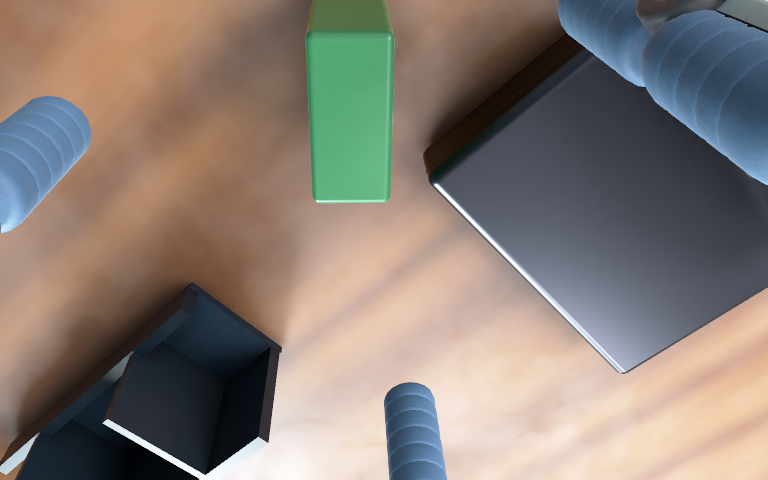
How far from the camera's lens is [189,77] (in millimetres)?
221

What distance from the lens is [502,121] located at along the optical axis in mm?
210

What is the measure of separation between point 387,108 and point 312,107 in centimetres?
1.9

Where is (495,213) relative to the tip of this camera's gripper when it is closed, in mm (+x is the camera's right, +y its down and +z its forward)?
(47, 1, 61)

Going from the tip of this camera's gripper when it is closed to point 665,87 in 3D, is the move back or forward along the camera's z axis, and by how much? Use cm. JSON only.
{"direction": "back", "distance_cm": 7.1}

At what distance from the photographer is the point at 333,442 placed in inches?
12.67

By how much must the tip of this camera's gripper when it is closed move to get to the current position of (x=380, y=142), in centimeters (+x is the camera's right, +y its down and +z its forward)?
(0.7, -1.6, 0.6)

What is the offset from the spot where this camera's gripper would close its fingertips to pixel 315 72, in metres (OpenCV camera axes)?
(-0.010, -0.032, -0.005)

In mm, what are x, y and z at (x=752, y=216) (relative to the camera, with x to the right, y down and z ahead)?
(133, -8, 234)

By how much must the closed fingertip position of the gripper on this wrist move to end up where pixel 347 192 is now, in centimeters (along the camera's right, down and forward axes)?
(-0.3, -0.3, 1.4)

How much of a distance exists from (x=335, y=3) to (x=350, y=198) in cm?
5.5

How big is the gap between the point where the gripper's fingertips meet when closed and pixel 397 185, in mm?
83

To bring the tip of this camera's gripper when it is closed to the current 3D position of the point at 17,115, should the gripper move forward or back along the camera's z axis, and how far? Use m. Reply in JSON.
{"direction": "back", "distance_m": 0.031}

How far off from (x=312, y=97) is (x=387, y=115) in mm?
20

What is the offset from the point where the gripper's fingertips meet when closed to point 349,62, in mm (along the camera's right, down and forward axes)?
(-1, -34, -5)

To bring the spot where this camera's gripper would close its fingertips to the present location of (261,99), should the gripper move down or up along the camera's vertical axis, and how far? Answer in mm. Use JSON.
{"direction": "up", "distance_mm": 39}

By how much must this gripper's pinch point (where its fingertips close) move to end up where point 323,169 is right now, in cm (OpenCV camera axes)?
(-0.9, -0.9, 1.0)

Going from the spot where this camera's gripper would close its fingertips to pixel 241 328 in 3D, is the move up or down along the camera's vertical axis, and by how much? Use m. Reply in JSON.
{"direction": "down", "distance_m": 0.048}

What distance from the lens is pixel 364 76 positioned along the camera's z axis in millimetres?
163

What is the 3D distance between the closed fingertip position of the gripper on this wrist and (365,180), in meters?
0.01
